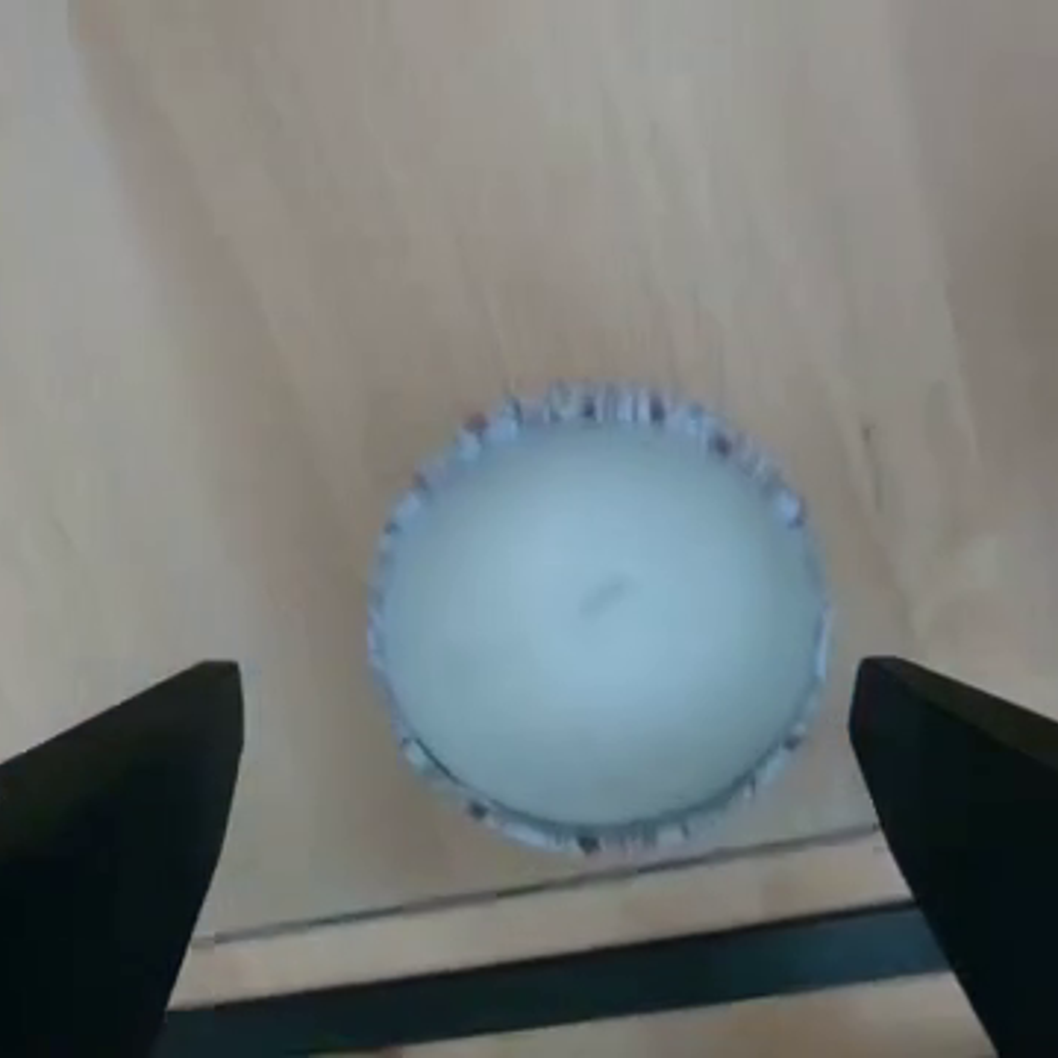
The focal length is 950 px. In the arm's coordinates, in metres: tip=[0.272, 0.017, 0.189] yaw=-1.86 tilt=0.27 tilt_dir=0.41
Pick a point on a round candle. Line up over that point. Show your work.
Round candle: at (603, 603)
Where the gripper would land: (554, 659)
Gap right in the image ≈ 0.006 m
Gap up in the image ≈ 0.008 m
Image right, in the arm's axes = (cos(yaw), sin(yaw)) = (cos(-1.86), sin(-1.86)) = (-0.285, -0.958)
Image up, in the arm's axes = (-sin(yaw), cos(yaw)) = (0.958, -0.285)
Move = gap right × image right + gap up × image up = 0.006 × (-0.285, -0.958) + 0.008 × (0.958, -0.285) = (0.006, -0.008) m
Goal = tip + move = (0.272, 0.017) + (0.006, -0.008) = (0.278, 0.009) m
Distance to move = √(0.006² + (-0.008)²) = 0.010 m
Lined up to begin with (within 0.02 m)? 0.010 < 0.02, so yes
